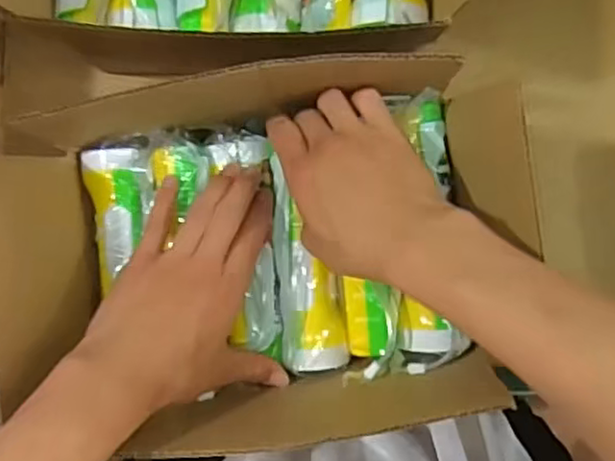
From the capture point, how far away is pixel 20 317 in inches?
15.89

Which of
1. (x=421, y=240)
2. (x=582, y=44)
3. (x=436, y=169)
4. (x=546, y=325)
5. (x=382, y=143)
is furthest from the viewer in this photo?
(x=582, y=44)

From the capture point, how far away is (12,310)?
397 millimetres

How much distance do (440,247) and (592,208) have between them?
0.274 m

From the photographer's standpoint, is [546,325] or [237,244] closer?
[546,325]

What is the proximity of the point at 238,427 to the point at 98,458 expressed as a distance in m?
0.090

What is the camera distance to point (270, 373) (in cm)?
45.0

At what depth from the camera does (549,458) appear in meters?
0.398

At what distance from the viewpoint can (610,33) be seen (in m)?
0.547

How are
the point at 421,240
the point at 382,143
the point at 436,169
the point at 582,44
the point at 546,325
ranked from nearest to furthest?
the point at 546,325 → the point at 421,240 → the point at 382,143 → the point at 436,169 → the point at 582,44

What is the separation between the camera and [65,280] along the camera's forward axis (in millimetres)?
445

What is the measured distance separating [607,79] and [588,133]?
4.8 centimetres

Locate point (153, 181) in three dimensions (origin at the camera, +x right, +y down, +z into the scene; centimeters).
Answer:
(-10.7, -3.5, 45.8)

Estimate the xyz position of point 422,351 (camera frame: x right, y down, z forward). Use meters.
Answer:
(0.076, 0.079, 0.450)

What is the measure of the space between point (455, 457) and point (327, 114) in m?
0.226

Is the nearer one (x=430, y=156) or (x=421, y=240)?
(x=421, y=240)

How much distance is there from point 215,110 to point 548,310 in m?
0.246

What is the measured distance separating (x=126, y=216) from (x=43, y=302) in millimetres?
78

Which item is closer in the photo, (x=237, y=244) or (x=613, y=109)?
(x=237, y=244)

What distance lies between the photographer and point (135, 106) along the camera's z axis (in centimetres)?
42.2

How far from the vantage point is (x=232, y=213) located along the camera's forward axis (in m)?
0.431

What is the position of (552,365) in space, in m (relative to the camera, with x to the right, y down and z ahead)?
(0.111, 0.061, 0.310)

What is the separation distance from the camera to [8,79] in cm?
58.3
